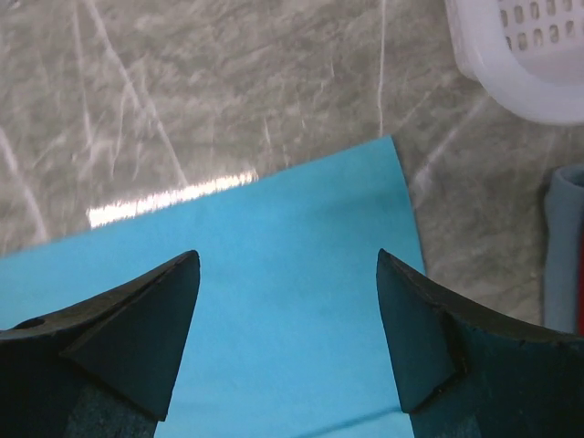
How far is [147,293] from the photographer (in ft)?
0.327

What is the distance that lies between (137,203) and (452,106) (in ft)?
0.723

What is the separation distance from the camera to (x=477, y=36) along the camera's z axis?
0.126m

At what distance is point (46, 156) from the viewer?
0.246 metres

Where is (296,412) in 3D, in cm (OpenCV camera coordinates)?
(-0.2, 14.3, 26.1)

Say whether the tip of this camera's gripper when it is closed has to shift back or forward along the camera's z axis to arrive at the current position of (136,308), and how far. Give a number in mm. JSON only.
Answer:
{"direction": "back", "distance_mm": 56}

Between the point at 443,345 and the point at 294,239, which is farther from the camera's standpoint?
the point at 294,239

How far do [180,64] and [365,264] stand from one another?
0.595 ft

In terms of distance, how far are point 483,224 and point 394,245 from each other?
0.060 meters

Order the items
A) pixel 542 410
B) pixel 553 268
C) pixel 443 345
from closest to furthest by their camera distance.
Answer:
pixel 542 410 → pixel 443 345 → pixel 553 268

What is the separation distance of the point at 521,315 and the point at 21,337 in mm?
277

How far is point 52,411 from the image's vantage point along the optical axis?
0.065 meters

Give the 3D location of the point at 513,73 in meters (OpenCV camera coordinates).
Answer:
(0.076, -0.051, 0.126)

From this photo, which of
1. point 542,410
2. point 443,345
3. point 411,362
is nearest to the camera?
point 542,410

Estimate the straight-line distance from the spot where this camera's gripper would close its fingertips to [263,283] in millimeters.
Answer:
106

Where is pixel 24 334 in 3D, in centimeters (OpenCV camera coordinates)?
(-5.1, 2.2, 6.6)

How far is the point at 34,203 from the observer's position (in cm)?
25.0

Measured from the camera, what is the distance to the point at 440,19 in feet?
0.735

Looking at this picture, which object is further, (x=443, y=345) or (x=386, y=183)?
(x=386, y=183)

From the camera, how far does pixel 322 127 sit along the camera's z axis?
0.236 m

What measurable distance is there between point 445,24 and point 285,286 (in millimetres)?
200

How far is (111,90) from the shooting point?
0.238 m

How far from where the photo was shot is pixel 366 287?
24.7cm

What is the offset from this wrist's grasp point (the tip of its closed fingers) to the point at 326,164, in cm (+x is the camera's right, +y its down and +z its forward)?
(2.3, -5.3, 8.8)

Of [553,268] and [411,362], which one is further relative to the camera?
[553,268]

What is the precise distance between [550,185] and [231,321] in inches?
8.82

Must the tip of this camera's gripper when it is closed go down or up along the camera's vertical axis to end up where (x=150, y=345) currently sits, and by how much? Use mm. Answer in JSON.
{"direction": "down", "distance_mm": 18}
